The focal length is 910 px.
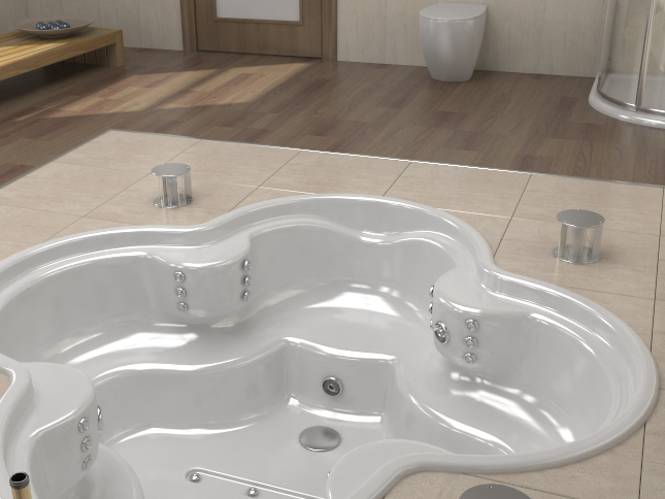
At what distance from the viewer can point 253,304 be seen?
3440 millimetres

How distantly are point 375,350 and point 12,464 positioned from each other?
1480mm

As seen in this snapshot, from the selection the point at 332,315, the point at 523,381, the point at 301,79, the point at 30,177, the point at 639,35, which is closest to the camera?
the point at 523,381

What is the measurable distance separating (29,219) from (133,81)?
6.80ft

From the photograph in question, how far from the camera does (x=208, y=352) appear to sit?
3.24 m

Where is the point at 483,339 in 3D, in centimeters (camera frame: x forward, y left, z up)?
(284, -46, -28)

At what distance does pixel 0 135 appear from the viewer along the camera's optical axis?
170 inches

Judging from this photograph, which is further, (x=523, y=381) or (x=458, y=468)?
(x=523, y=381)

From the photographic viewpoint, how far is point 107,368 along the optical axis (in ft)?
10.3

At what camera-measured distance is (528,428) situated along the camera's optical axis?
2.83 m

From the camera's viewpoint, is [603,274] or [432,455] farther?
[603,274]

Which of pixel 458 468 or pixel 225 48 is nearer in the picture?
pixel 458 468

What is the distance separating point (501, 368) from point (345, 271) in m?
0.88

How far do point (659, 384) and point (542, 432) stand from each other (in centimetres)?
53

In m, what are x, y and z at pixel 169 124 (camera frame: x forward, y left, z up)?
(4.46, 0.80, 0.62)

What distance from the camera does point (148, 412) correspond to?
3212mm

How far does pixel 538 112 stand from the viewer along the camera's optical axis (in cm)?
459

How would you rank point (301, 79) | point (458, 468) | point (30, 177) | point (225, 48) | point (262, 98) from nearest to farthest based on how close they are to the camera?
1. point (458, 468)
2. point (30, 177)
3. point (262, 98)
4. point (301, 79)
5. point (225, 48)

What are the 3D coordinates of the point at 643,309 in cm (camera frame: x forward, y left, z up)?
(272, -90, -18)

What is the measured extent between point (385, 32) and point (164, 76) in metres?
1.34

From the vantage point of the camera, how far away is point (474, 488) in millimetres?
1779

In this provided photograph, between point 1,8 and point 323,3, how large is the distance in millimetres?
2211

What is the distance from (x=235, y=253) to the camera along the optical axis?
3.19m
